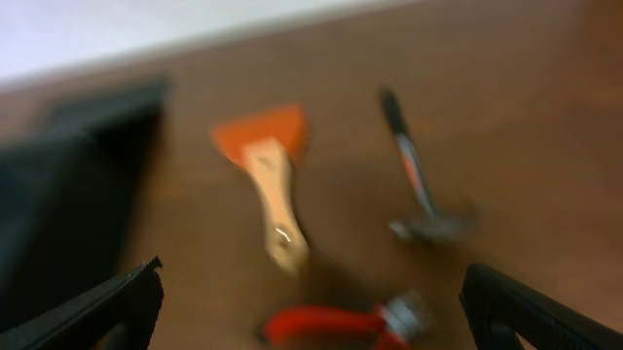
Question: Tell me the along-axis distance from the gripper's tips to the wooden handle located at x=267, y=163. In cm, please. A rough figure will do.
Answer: Roughly 19 centimetres ahead of the tips.

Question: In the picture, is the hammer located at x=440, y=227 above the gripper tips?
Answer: Yes.

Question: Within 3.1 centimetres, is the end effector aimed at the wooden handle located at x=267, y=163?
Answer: no

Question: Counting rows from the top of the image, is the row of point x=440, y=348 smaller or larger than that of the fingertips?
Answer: The row number is larger for point x=440, y=348.

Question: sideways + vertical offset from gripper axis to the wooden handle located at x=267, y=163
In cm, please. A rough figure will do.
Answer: Move 4 centimetres left and 4 centimetres down.

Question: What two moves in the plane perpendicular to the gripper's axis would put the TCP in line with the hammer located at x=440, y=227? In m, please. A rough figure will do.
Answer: Move the gripper 0.09 metres right and 0.06 metres down.

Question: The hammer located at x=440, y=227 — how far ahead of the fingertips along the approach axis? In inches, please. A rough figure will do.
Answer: 5 inches in the pointing direction.

